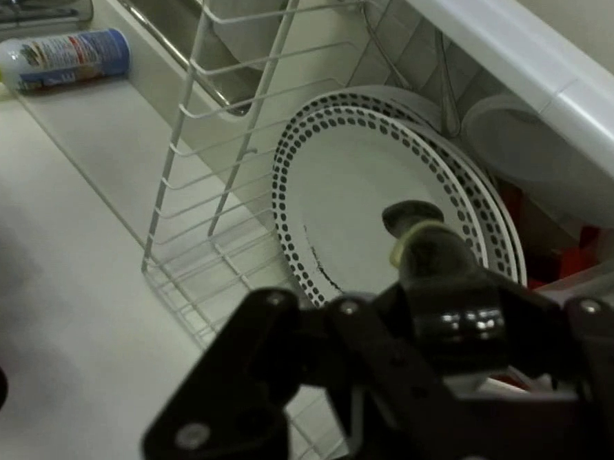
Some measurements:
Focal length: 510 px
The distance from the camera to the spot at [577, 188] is 39 cm.
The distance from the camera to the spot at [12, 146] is 67 cm.
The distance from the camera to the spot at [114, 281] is 61 cm.
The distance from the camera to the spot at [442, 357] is 10 cm.
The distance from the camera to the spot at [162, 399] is 55 cm.
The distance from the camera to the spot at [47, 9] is 75 cm.
